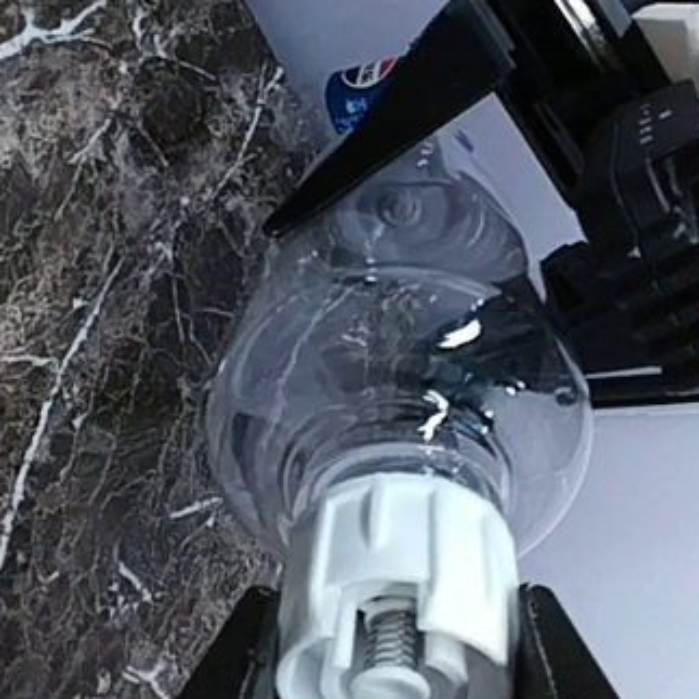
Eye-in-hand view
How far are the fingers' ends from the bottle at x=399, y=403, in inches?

Looks like 1.3 in.

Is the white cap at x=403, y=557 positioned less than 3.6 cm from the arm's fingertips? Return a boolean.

true

